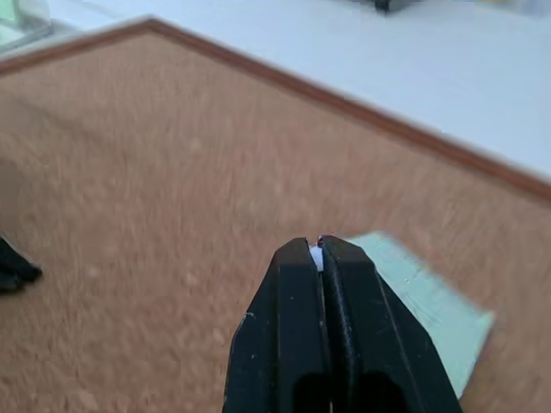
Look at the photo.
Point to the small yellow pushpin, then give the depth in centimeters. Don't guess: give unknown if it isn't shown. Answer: unknown
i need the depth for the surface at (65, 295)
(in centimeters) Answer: 13.6
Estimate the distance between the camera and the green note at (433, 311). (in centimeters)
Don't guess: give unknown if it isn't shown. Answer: 13.0
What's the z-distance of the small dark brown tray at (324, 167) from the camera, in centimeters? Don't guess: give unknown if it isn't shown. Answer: unknown
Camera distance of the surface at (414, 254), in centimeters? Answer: 16.0
